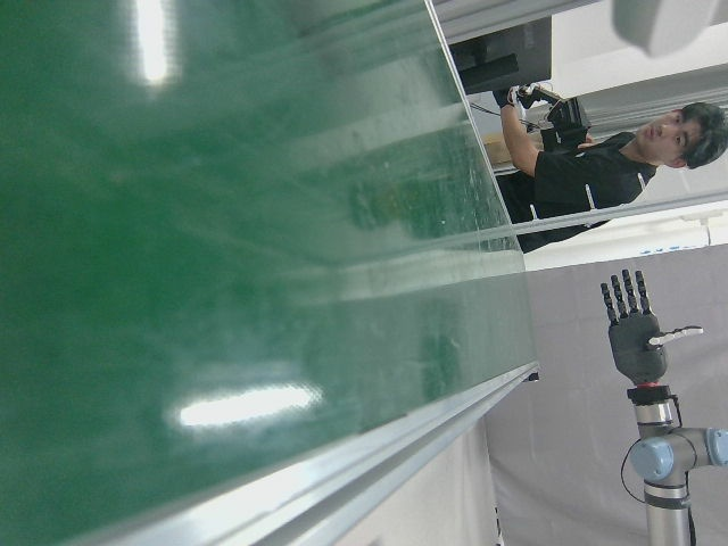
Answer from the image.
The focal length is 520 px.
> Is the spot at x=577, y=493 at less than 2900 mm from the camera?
Yes
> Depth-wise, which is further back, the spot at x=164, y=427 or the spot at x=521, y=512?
spot at x=521, y=512
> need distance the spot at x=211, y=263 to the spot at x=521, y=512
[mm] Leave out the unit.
1744
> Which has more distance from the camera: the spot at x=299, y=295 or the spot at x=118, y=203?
spot at x=299, y=295
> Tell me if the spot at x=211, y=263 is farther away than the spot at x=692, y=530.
No
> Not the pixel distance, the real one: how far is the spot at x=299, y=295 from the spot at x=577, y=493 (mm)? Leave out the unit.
1688
